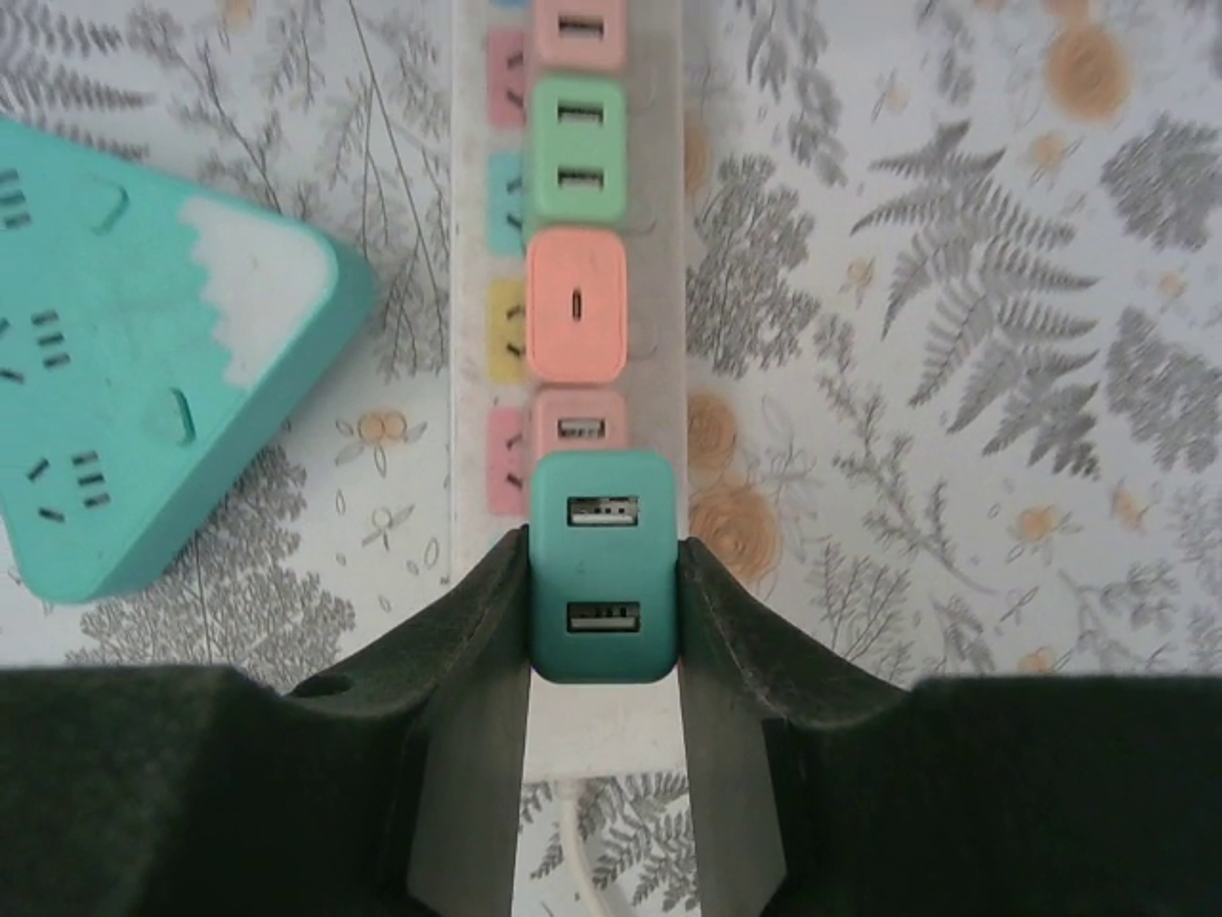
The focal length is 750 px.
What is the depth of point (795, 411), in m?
0.29
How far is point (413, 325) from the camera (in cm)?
26.7
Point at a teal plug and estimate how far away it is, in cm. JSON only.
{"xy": [604, 530], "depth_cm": 13.1}
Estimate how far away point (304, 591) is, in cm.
25.7
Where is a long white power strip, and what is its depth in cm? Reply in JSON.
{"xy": [587, 730], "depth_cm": 24.1}
